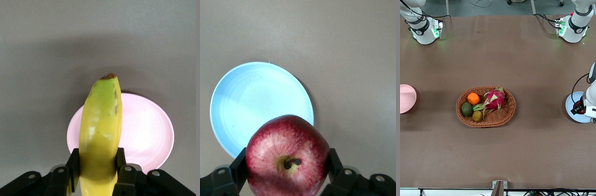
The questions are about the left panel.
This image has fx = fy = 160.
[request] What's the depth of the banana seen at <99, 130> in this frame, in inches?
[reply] About 5 in
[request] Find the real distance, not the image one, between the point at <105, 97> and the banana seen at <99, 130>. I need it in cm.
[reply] About 3 cm
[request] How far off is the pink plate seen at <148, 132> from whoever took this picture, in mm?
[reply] About 290 mm
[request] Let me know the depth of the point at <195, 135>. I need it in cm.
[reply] About 29 cm
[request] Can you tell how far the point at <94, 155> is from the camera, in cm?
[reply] About 14 cm
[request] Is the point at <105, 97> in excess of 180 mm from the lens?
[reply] No
